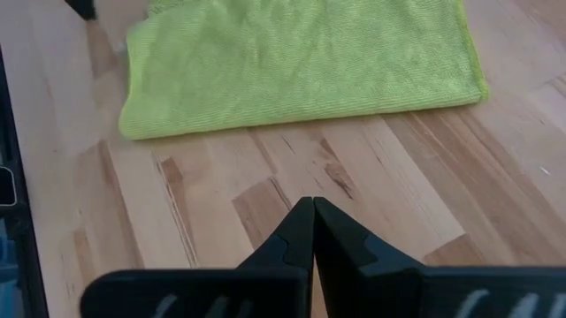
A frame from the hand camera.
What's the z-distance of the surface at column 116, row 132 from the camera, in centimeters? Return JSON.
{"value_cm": 27.0}
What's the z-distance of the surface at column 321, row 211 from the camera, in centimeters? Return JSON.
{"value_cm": 9.1}
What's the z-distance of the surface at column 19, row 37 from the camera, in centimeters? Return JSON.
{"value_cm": 34.2}
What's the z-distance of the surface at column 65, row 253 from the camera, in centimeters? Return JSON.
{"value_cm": 24.8}
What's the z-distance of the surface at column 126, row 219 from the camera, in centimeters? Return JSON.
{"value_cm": 24.3}
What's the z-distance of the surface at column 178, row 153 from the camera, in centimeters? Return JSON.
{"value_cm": 24.9}
